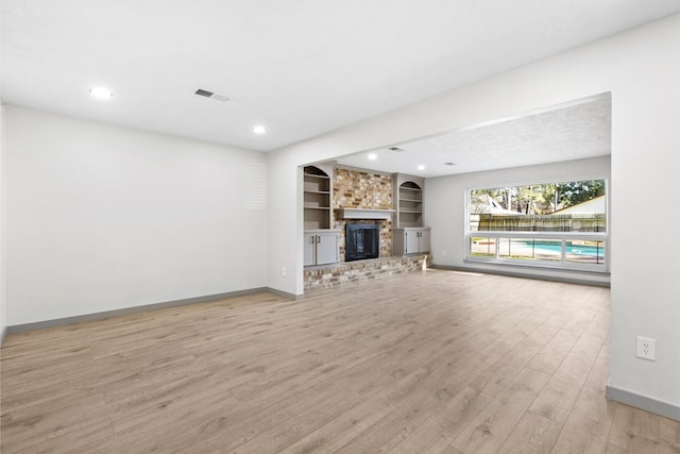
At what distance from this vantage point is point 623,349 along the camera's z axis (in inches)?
81.7

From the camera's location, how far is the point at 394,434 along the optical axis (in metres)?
1.76

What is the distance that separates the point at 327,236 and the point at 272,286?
1.43m

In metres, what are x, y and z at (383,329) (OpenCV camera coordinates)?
(0.49, 1.16, 3.54)

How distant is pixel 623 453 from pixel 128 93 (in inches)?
180

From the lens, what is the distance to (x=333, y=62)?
2.52 m

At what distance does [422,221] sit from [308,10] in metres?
7.52

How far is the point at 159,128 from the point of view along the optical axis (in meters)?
4.17

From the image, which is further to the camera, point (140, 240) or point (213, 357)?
point (140, 240)

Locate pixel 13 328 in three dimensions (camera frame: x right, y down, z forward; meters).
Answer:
(-3.56, 1.10, 3.39)

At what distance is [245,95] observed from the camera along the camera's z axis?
3.14 meters

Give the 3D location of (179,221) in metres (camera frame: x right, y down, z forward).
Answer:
(-2.36, -0.08, 4.57)

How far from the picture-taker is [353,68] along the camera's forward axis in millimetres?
2623

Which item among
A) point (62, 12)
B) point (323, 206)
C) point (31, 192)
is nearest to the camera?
point (62, 12)

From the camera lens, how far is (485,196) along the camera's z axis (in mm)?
7898

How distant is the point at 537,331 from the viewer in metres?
3.45

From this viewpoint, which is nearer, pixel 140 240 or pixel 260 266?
pixel 140 240

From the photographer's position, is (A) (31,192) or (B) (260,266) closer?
(A) (31,192)

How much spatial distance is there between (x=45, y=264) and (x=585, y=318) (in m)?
6.52

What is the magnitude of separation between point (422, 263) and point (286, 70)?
21.5 feet

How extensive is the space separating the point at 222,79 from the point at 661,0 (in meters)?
3.08

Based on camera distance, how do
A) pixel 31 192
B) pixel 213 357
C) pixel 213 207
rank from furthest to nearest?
pixel 213 207 > pixel 31 192 > pixel 213 357

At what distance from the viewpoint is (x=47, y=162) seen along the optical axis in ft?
11.7
